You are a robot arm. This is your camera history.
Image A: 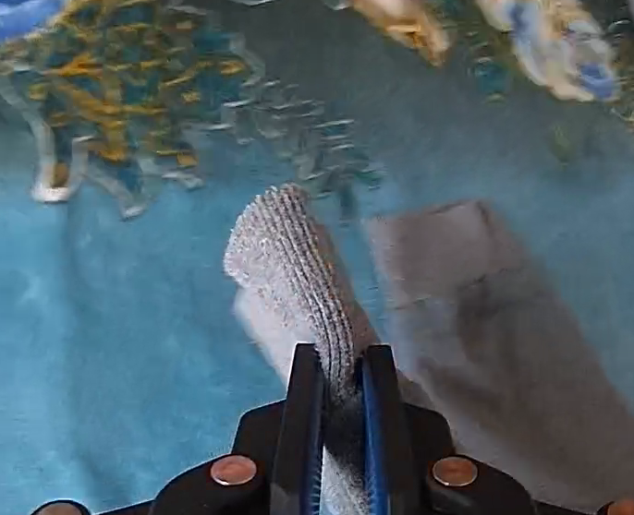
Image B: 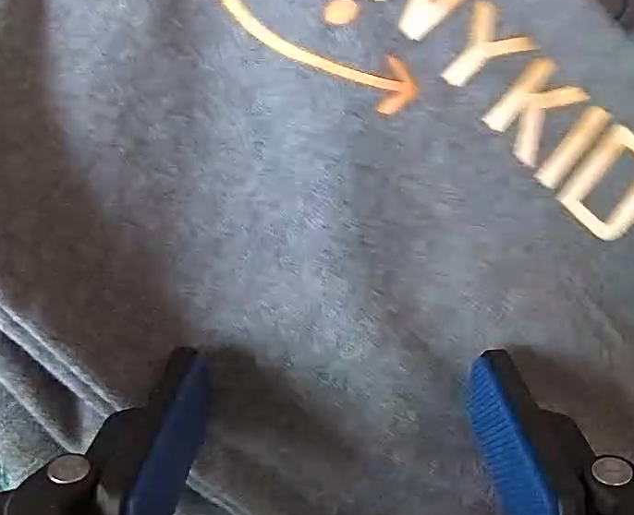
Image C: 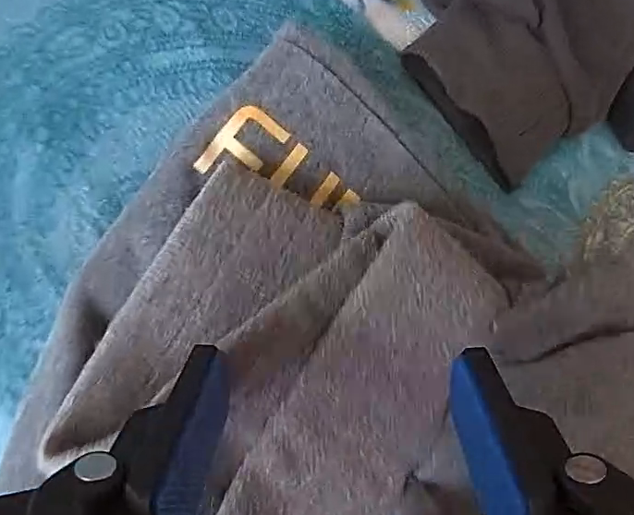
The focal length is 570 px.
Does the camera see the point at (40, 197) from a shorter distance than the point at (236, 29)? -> yep
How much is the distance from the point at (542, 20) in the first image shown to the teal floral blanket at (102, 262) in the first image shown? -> 49.1 cm
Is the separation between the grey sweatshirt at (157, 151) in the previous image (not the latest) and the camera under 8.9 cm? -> nope
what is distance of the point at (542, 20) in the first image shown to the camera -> 52.1 cm
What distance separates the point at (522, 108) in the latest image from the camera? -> 24.5 cm
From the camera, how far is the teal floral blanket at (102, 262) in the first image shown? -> 26.4 cm
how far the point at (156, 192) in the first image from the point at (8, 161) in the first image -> 8.1 cm
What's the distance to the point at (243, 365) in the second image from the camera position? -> 11.8 cm
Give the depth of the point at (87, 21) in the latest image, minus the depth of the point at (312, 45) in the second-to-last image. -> 5.4 cm
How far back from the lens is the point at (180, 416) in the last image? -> 9.5 cm
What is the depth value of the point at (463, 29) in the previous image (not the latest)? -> 13.2 cm
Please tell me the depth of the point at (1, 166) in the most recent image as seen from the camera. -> 15.9 cm
